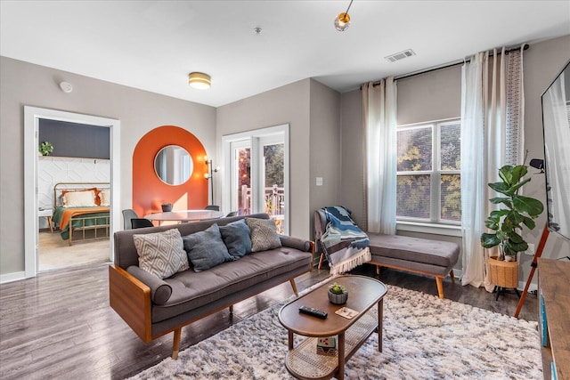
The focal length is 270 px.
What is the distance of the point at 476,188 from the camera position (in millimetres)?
3275

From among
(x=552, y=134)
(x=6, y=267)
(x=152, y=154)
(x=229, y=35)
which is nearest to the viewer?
(x=552, y=134)

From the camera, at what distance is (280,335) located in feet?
7.15

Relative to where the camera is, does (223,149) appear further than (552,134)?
Yes

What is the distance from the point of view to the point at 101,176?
24.1 ft

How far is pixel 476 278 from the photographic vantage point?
10.6 feet

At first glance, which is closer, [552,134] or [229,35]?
[552,134]

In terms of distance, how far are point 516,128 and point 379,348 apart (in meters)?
2.89

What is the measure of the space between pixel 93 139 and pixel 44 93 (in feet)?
13.1

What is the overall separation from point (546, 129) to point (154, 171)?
203 inches

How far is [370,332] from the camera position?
196 centimetres

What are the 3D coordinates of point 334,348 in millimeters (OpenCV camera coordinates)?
(319, 1022, 1726)

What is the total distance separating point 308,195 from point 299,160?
0.55m

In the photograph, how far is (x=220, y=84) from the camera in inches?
168

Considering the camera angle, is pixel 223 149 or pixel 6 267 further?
pixel 223 149

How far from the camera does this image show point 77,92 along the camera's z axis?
3.88 metres

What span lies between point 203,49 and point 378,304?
322cm

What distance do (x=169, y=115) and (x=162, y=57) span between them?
1.69 meters

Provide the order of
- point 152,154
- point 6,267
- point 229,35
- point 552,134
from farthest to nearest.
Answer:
point 152,154
point 6,267
point 229,35
point 552,134

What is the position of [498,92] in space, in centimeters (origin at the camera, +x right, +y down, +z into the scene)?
(251, -115, 315)

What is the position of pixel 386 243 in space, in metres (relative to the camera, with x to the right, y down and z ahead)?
(1.32, 0.69, 3.45)

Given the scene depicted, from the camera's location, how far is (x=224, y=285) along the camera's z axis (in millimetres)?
2180

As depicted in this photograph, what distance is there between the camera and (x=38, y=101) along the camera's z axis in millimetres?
3594
